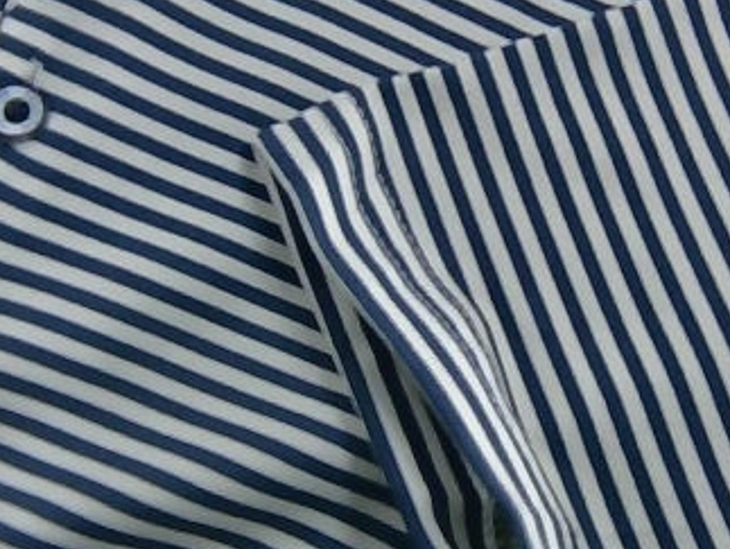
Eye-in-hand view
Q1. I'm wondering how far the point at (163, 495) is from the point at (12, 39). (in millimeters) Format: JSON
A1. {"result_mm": 90}

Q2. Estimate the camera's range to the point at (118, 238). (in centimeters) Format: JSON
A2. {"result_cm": 19.6}

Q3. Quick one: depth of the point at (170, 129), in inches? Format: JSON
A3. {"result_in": 7.9}

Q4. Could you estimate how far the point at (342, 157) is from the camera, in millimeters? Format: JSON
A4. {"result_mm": 193}

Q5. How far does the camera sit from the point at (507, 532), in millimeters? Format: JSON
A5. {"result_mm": 175}

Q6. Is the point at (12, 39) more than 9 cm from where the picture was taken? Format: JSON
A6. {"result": true}

